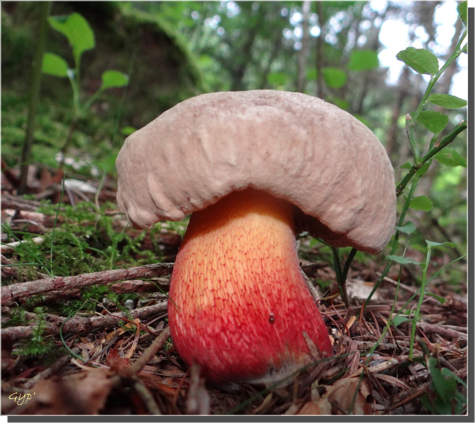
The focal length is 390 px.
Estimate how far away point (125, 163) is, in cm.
13.8
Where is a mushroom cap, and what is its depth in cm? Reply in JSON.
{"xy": [264, 162], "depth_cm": 12.3}
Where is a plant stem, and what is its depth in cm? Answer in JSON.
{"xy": [394, 240], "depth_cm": 16.4}
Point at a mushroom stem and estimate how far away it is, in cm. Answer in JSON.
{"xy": [243, 293], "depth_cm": 13.7}
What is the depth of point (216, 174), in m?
0.122
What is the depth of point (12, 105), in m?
0.406
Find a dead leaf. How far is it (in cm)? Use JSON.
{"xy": [71, 394], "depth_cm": 10.5}
